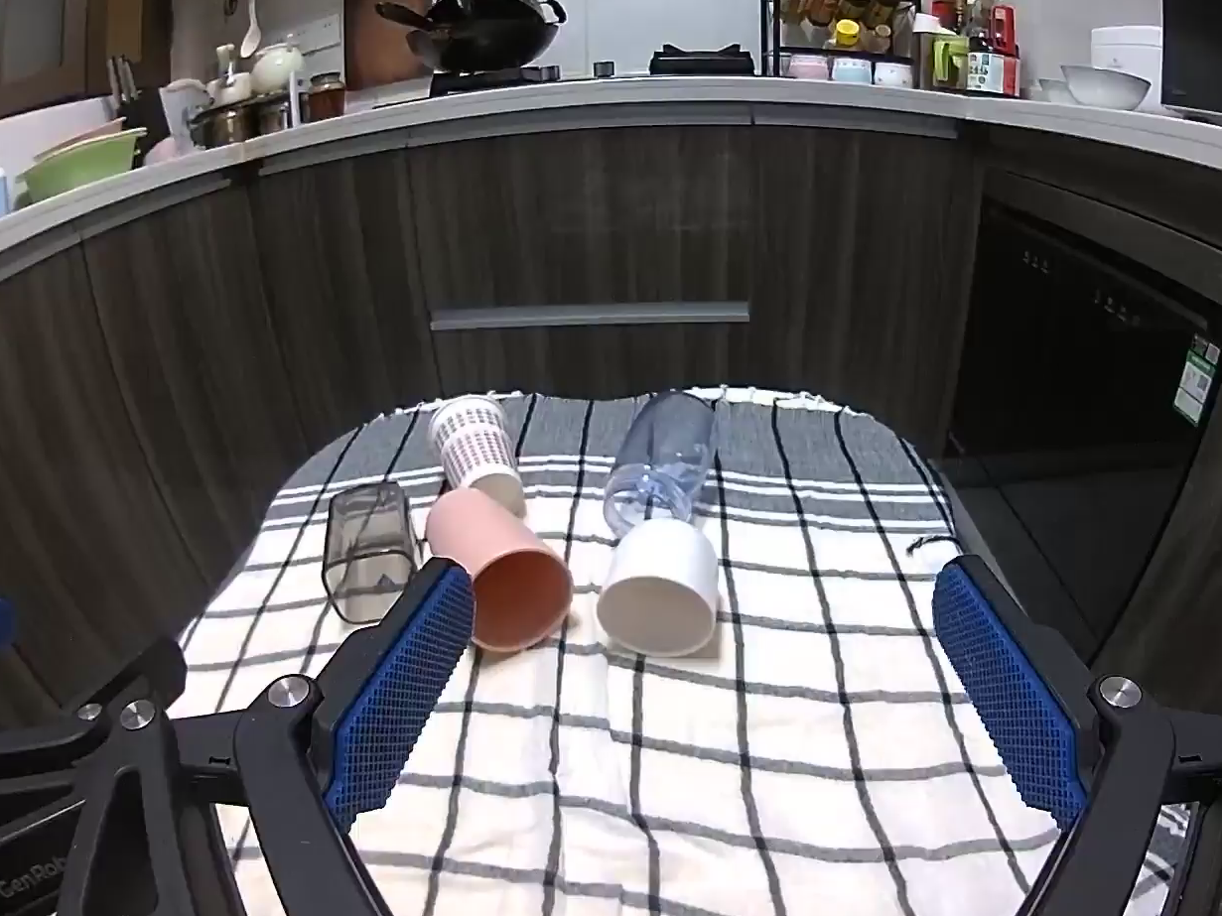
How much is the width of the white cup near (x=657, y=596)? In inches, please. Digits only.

2.5

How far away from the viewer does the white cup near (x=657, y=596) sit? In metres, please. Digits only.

0.322

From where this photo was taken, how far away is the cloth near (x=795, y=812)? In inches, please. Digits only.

9.6

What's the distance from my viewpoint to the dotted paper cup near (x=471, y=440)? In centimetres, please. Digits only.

45.6

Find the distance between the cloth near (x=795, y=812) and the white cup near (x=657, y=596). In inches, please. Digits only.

5.5

